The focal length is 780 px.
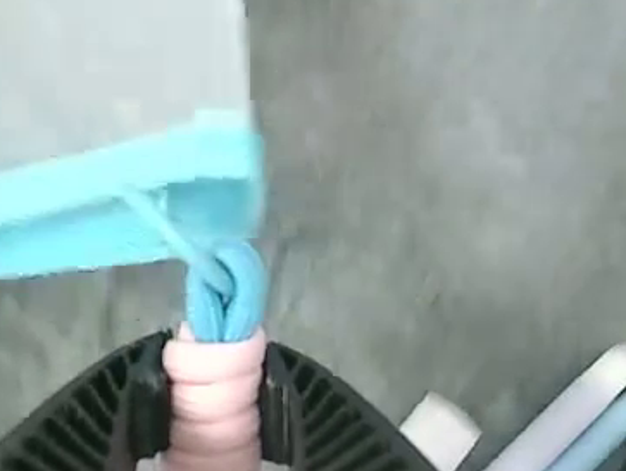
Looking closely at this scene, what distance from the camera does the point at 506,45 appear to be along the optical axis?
0.289 meters

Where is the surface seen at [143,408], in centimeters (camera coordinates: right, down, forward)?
(-2.5, 2.6, 11.5)

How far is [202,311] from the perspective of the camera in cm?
12.6

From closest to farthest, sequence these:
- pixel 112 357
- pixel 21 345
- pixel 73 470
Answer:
pixel 73 470 < pixel 112 357 < pixel 21 345

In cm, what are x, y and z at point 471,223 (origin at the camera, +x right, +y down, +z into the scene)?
(5.4, -0.4, 27.1)

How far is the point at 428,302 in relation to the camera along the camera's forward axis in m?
0.262

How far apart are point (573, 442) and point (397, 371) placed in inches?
2.35

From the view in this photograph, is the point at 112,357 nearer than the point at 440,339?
Yes

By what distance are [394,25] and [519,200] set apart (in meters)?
0.077

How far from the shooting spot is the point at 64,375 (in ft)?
0.801

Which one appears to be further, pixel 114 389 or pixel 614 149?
pixel 614 149

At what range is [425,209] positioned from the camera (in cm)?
26.9

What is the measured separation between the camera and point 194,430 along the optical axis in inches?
4.79

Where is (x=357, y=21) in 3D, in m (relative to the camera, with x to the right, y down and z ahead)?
(0.016, -0.077, 0.282)

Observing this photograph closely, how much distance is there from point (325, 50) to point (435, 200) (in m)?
0.066

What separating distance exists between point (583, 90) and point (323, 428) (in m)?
0.219

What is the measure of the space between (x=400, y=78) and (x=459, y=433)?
0.405 ft

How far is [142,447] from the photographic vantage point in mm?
115

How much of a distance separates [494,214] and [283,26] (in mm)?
99

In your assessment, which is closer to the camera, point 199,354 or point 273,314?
point 199,354

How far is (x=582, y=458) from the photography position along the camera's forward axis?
0.251 m

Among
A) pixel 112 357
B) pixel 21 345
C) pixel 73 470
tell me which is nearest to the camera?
pixel 73 470

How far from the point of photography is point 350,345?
0.255 m
